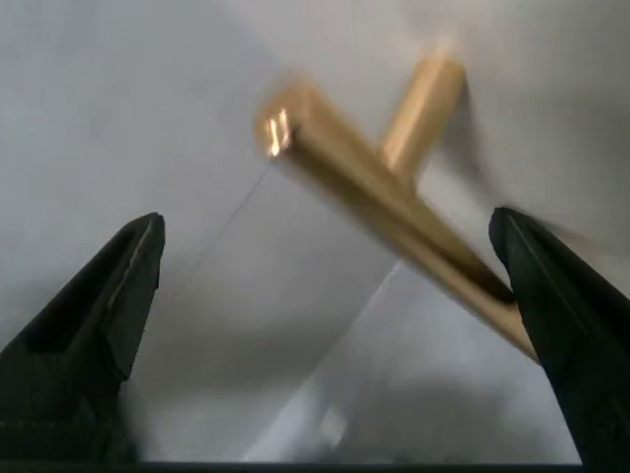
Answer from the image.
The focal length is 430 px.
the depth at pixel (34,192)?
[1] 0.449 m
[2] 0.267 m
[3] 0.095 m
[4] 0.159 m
1
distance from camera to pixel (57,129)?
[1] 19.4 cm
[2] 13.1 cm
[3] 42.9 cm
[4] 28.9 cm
3
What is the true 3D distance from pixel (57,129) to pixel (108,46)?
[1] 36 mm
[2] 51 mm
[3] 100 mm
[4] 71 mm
3
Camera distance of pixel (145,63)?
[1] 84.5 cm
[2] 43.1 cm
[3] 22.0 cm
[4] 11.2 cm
2
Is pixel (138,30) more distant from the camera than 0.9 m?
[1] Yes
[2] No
2
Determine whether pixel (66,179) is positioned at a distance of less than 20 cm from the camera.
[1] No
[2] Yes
1
